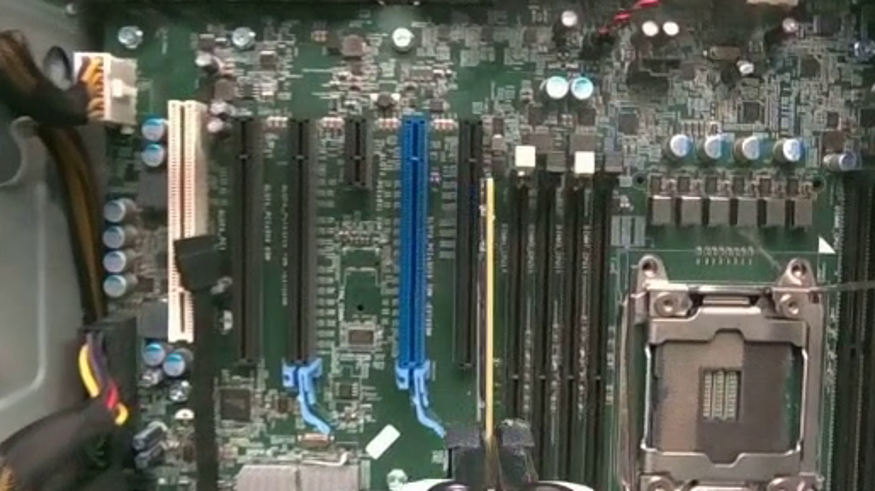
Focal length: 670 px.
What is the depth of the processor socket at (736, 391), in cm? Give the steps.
Actual size ≈ 7.5 cm
Edge pixels: (622, 388), (819, 394)
Size in the image = √((819 − 622)² + (394 − 388)²) = 197 px
Depth = focal length × actual size ÷ size in the image = 670 × 7.5 ÷ 197 = 25.5 cm
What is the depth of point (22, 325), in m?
0.21
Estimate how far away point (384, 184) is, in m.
0.25
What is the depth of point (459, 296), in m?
0.24
